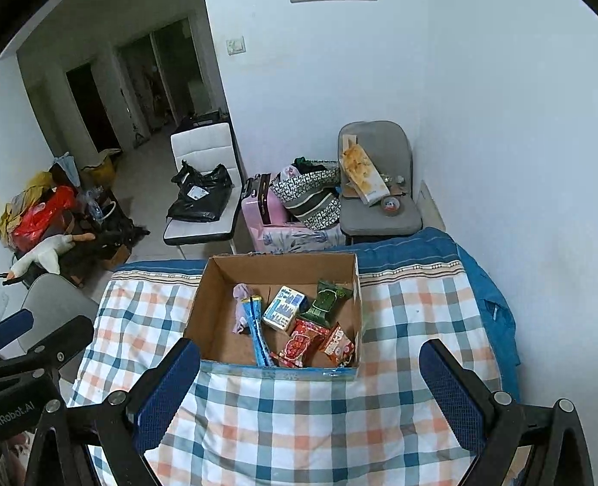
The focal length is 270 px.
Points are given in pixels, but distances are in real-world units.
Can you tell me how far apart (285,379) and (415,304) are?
1.051ft

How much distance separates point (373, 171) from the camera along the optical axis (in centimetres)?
123.0

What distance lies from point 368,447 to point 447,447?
0.517 feet

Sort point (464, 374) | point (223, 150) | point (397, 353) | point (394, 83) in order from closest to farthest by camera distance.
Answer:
point (464, 374) < point (397, 353) < point (394, 83) < point (223, 150)

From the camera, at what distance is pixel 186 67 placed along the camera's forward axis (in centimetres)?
294.7

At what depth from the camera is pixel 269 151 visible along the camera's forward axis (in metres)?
1.40

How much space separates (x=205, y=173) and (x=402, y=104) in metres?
1.12

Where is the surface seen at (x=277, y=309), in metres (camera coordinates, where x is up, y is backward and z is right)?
(-0.139, -0.553, -0.047)

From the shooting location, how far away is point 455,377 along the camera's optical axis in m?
0.07

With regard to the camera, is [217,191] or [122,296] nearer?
[122,296]

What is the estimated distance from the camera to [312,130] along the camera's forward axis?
50.93 inches

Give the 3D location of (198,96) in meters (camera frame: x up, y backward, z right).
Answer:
(2.161, -3.299, -1.479)

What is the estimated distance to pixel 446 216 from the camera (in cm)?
91.1

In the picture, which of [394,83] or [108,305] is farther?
[394,83]

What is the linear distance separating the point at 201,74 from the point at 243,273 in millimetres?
3523

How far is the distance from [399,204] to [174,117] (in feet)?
12.31

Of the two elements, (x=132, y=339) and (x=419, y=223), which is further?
(x=419, y=223)

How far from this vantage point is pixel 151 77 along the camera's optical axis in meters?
3.15

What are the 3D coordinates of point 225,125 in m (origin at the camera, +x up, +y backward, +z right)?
(0.617, -1.266, -0.387)

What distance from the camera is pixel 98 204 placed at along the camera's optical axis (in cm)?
177.5

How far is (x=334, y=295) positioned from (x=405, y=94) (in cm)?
108.0

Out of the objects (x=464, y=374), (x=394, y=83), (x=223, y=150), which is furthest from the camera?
(x=223, y=150)

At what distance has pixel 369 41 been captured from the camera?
923 millimetres
